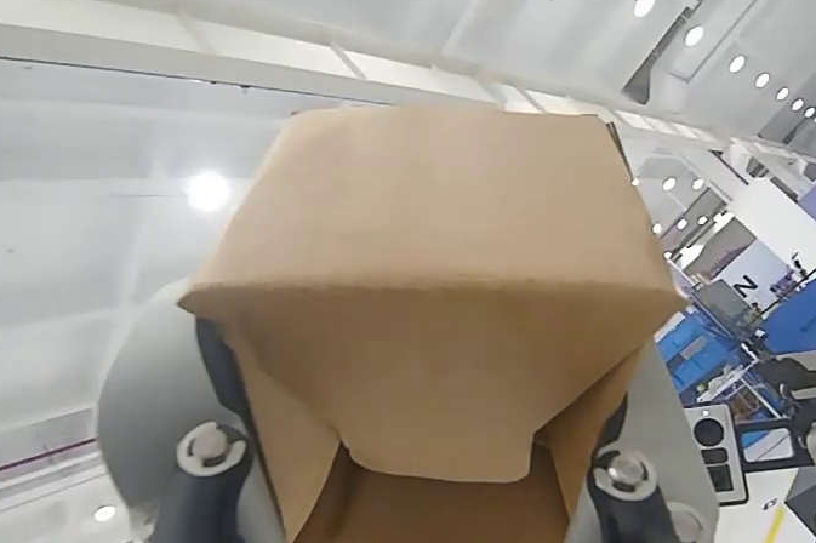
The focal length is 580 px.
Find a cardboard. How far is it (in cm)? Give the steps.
Position in the image: (434, 296)
Opposite edges: (224, 334), (647, 343)
Apparent size = √((647 − 224)² + (343 − 334)²) = 423 px
True size ≈ 7.2 cm
Depth = focal length × true size / apparent size = 580 × 7.2 / 423 = 9.9 cm
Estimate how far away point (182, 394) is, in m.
0.09
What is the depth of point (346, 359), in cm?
10.4
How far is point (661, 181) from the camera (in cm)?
744.3
